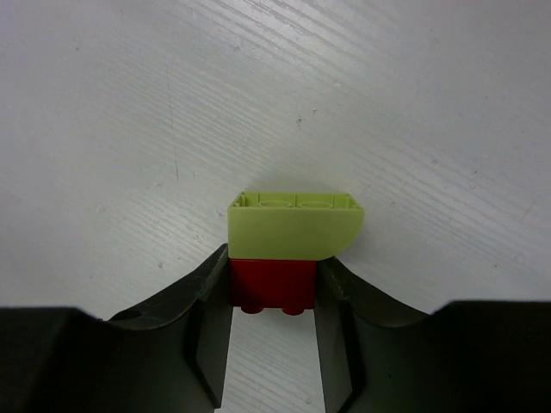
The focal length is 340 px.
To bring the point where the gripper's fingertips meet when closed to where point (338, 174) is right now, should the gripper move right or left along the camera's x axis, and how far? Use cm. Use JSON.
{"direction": "right", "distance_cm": 2.8}

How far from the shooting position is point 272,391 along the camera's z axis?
167 mm

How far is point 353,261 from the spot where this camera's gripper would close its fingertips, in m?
0.036

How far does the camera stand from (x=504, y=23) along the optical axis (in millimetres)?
128

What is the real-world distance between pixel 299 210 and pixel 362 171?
0.043 m

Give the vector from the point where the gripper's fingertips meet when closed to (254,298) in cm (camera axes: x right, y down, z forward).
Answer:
(-0.7, 1.4, -2.4)

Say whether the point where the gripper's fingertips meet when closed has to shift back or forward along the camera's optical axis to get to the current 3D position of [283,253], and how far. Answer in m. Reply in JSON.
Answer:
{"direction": "back", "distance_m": 0.029}

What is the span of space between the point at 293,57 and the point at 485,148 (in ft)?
0.286

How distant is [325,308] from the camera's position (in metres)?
0.100

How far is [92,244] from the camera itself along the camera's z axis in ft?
0.527

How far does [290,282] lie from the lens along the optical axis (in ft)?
0.403

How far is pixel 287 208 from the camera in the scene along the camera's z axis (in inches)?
4.57

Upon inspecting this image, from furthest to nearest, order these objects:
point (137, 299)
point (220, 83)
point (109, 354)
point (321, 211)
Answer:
point (137, 299), point (220, 83), point (321, 211), point (109, 354)

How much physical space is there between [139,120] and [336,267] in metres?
0.104

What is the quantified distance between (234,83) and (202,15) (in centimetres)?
3.0

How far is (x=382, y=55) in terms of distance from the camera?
5.28 inches

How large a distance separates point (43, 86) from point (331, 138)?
0.423ft

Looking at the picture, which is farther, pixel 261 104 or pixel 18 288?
pixel 18 288

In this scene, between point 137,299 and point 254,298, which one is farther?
point 137,299

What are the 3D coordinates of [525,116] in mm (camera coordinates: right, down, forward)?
(101, -35, 134)

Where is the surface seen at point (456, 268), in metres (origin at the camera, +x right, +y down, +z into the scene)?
(0.081, 0.028, 0.148)

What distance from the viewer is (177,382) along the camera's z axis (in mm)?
65

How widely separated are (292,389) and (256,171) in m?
0.108

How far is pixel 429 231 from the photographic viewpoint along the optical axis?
0.146 m

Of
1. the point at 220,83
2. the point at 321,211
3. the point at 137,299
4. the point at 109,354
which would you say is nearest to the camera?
the point at 109,354

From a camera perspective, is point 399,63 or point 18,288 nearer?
point 399,63

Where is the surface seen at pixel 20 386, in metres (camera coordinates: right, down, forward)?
(-0.023, 0.017, 0.031)
